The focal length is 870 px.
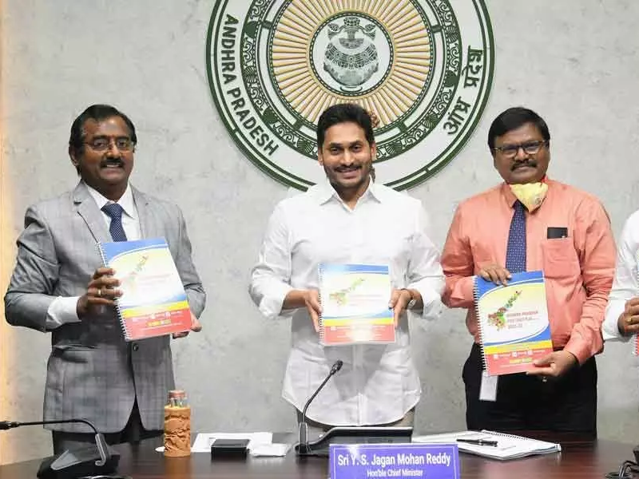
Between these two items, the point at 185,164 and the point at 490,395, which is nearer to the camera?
the point at 490,395

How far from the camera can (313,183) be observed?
408cm

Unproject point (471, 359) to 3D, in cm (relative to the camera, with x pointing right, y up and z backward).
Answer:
(55, -43, -313)

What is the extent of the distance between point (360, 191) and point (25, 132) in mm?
1856

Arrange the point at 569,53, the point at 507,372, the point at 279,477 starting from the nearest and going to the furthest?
the point at 279,477, the point at 507,372, the point at 569,53

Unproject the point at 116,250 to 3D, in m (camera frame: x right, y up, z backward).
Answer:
(-0.62, -0.03, -2.67)

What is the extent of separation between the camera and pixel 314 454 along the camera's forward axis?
229cm

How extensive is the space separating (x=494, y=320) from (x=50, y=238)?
1.46 m

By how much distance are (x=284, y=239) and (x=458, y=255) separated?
0.65 m

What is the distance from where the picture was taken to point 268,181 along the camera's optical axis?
4.11 m

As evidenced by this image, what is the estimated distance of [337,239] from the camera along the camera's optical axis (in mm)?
2992

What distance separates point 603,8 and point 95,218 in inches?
101

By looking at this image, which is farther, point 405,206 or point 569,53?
point 569,53

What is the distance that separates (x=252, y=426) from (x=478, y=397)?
1.44m

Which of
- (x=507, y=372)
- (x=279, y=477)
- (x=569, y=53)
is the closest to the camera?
(x=279, y=477)

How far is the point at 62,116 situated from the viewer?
4090 millimetres

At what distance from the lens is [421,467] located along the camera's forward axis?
6.12 feet

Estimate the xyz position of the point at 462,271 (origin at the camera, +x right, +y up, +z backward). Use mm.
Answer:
(528, -120, -3216)

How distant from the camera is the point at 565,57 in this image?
160 inches

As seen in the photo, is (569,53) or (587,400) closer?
(587,400)

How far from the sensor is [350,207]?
3.05 m

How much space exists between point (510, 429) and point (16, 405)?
2431 millimetres

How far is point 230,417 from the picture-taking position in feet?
13.6
